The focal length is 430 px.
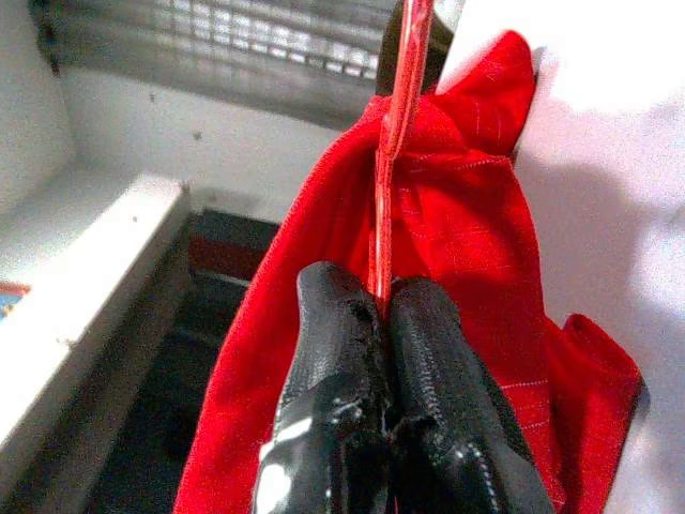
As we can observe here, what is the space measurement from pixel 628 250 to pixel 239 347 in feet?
0.428

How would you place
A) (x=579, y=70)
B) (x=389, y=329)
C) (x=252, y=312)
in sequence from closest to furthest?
(x=389, y=329), (x=252, y=312), (x=579, y=70)

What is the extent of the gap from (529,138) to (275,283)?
0.604 ft

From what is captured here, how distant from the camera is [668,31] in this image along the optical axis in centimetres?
14.1

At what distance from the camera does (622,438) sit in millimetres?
131

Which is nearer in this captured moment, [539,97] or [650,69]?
[650,69]

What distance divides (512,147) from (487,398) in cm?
23.2

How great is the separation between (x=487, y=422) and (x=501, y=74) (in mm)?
250

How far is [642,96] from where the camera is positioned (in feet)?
0.484

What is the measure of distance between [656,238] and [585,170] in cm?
4.8

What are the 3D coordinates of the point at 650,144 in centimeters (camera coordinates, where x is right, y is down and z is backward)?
(10.3, -3.6, -14.1)

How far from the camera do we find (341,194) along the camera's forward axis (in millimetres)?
124

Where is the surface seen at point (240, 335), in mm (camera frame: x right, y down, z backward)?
(-28, 24, -124)

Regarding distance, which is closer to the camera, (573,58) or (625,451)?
(625,451)

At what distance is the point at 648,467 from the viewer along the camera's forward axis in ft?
0.401

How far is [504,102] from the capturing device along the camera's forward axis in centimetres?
25.4

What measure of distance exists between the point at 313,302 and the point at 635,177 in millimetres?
131

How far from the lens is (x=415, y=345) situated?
6.8 centimetres

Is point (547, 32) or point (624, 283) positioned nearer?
point (624, 283)

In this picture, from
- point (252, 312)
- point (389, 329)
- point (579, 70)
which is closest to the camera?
point (389, 329)

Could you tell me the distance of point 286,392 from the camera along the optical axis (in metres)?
0.062

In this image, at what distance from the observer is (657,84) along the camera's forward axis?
0.465 feet

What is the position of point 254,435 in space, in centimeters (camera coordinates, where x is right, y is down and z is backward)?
(-2.4, 5.1, -12.1)
